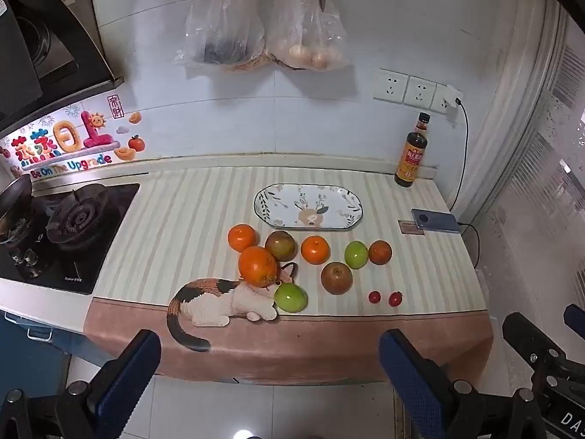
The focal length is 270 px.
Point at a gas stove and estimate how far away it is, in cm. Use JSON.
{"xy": [64, 236], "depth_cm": 61.3}
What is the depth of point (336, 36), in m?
0.387
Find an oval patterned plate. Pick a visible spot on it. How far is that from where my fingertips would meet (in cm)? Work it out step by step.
Where the fingertips would meet: pixel (268, 321), depth ≈ 13.1 cm
Oval patterned plate: pixel (267, 208), depth ≈ 67.4 cm
Forward = object depth − fingertip depth = 67.4 − 13.1 = 54.3 cm
Right of the fingertips ≈ -0.5 cm
Down from the fingertips ≈ -15.0 cm
Total distance = √(forward² + right² + down²) = √(54.3² + (-0.5)² + (-15.0)²) = 56.3 cm
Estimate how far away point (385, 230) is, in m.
0.635
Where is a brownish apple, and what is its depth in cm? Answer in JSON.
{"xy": [336, 278], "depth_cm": 50.6}
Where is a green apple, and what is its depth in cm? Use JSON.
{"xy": [291, 298], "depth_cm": 49.2}
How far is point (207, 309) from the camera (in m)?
0.524
